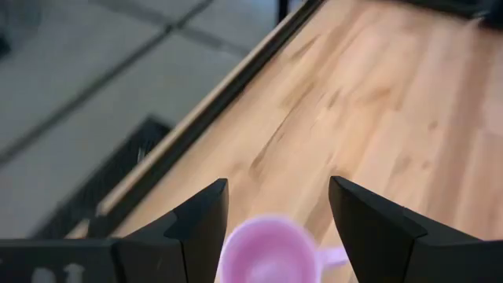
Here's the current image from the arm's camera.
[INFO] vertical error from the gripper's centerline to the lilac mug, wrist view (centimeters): 14.2 down
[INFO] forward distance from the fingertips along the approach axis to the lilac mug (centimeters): 11.2
